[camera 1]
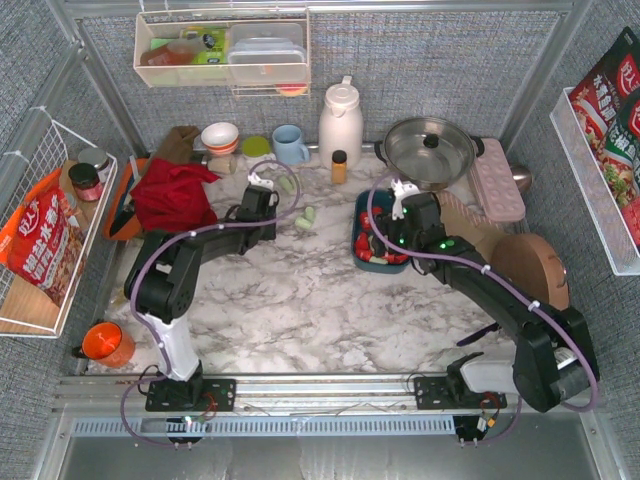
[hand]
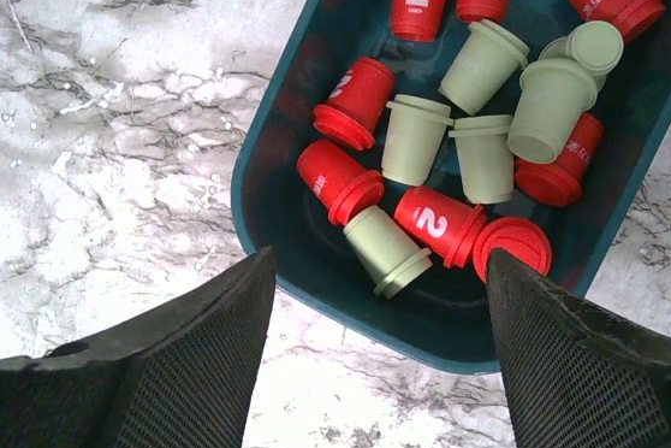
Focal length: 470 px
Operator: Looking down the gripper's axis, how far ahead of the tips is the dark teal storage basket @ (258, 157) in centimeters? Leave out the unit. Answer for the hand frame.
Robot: 8.0
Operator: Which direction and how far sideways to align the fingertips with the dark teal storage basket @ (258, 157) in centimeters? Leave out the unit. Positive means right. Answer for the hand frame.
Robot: -5.5
